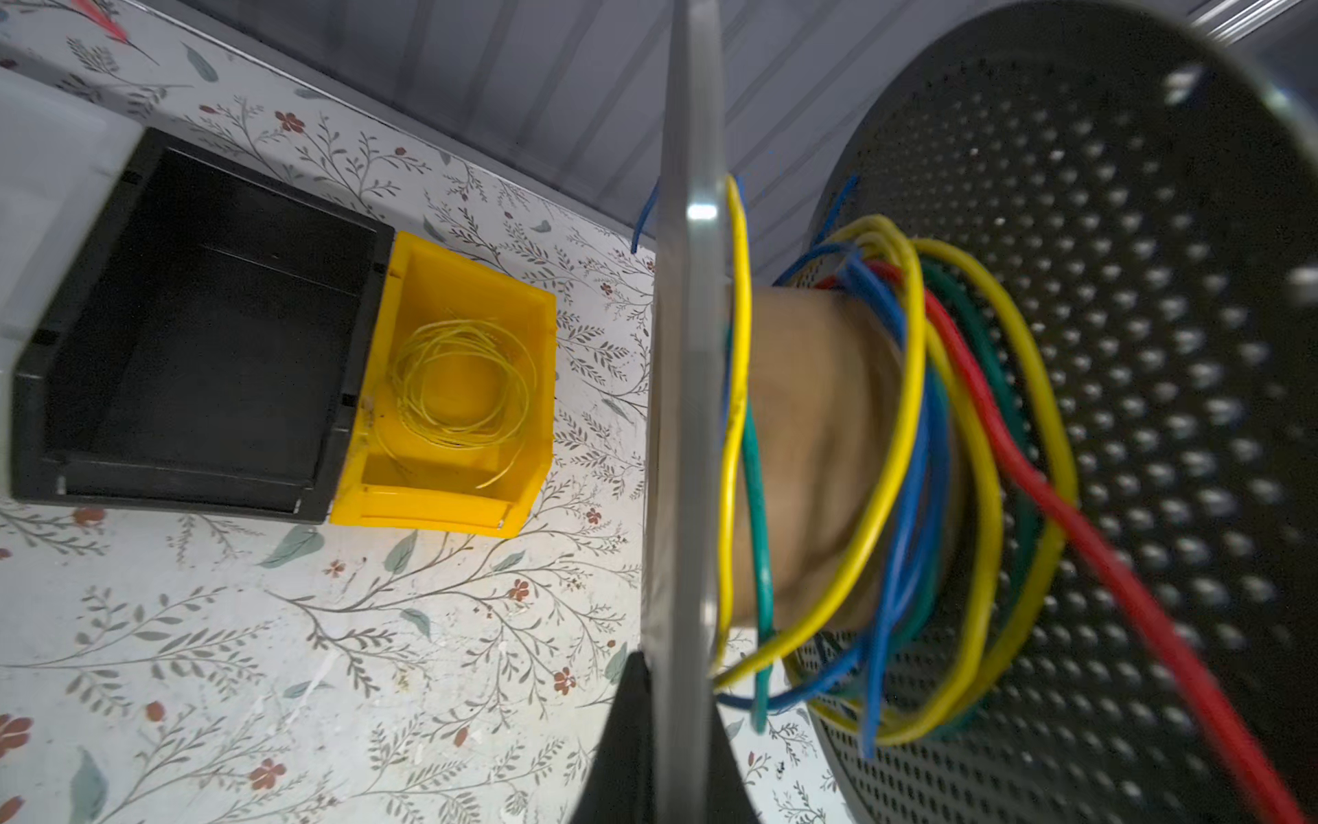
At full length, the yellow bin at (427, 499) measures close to eighteen centimetres.
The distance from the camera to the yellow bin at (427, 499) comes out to thirty-one centimetres.
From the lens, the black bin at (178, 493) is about twenty-four centimetres away.
